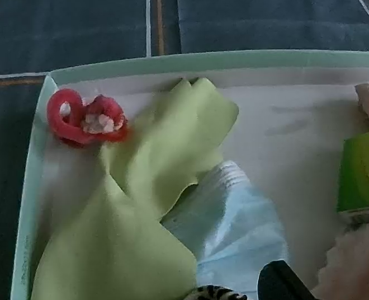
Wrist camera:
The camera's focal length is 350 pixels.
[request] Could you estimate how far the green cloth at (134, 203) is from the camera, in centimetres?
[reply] Somewhere near 15.2 centimetres.
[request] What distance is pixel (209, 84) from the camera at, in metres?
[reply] The camera is 0.209 metres from pixel (209, 84).
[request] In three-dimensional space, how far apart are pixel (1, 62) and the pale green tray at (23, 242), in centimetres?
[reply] Just about 16.4 centimetres.
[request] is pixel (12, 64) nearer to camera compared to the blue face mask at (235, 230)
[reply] No
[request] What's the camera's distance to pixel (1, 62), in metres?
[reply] Depth: 0.243 metres.
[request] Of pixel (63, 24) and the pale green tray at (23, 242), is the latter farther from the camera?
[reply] No
